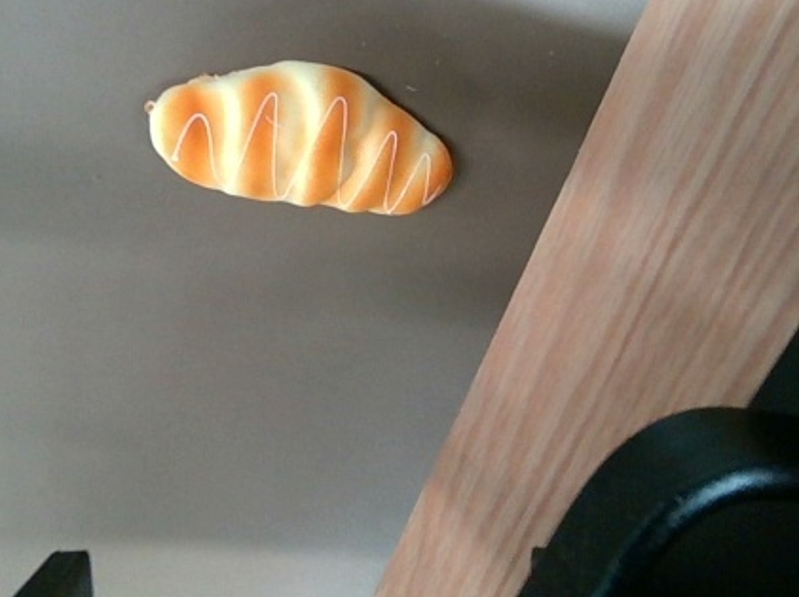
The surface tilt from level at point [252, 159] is 5°.
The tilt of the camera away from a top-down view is 33°.
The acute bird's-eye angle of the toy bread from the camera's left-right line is 16°.
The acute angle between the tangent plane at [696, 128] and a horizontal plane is 85°.
